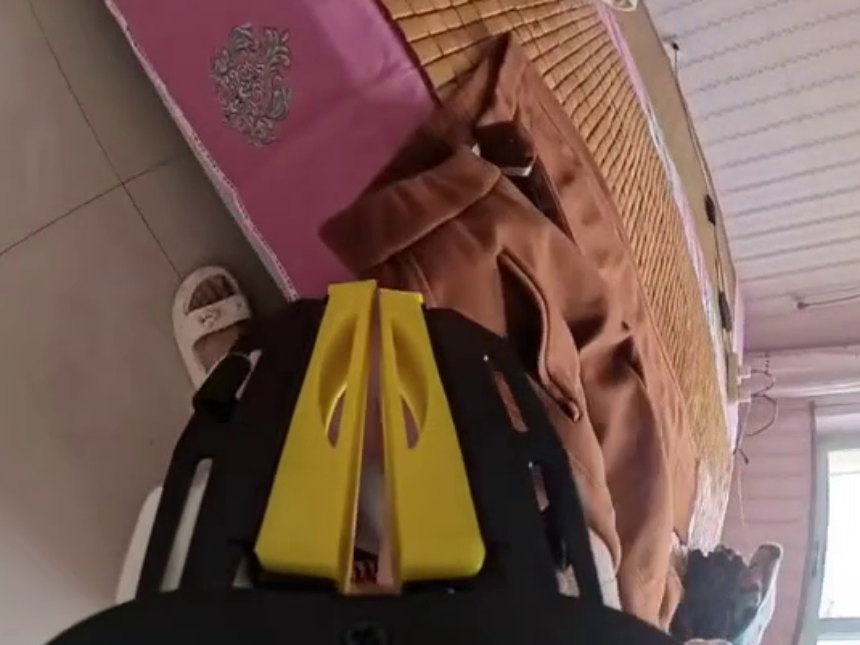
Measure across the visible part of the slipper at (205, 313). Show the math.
True size ≈ 15.7 cm
Edge pixels: (178, 350), (234, 275)
Apparent size = √((234 − 178)² + (350 − 275)²) = 94 px
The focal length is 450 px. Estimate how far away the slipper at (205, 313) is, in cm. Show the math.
Depth = focal length × true size ÷ apparent size = 450 × 15.7 ÷ 94 = 75.2 cm
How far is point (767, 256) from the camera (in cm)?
195.1
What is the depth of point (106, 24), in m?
0.663
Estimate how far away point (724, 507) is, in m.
1.286
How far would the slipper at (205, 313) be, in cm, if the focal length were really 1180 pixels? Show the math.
Depth = focal length × true size ÷ apparent size = 1180 × 15.7 ÷ 94 = 197.1 cm
